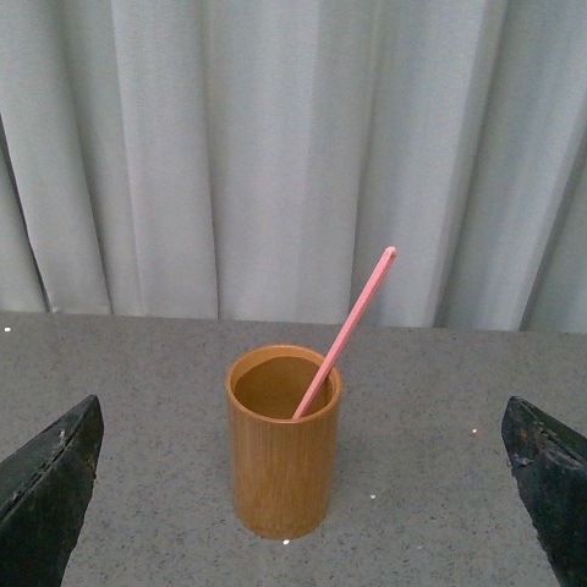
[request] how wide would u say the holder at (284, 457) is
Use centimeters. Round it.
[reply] 7
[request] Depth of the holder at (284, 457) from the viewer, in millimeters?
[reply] 328
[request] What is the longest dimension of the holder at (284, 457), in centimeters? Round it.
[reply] 15
